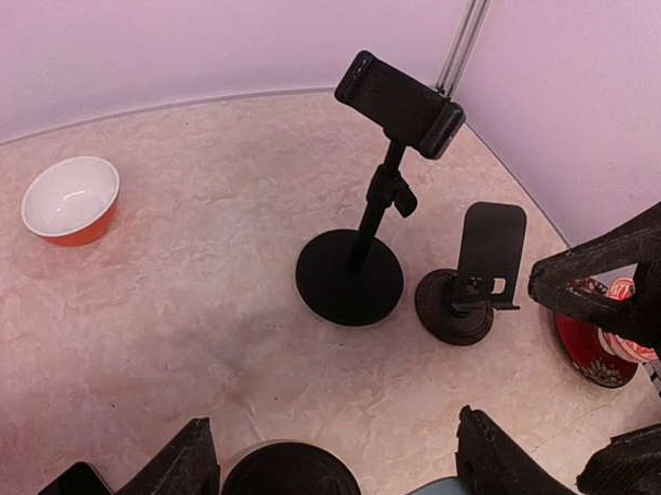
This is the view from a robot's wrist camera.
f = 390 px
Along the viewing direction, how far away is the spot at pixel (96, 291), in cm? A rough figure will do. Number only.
34
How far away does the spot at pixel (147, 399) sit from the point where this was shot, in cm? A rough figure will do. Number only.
29
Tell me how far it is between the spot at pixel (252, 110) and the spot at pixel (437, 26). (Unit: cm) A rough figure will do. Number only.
39
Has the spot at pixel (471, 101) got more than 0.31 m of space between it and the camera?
Yep.
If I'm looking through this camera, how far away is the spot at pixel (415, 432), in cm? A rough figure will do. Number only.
31
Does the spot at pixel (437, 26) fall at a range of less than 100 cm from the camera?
Yep.
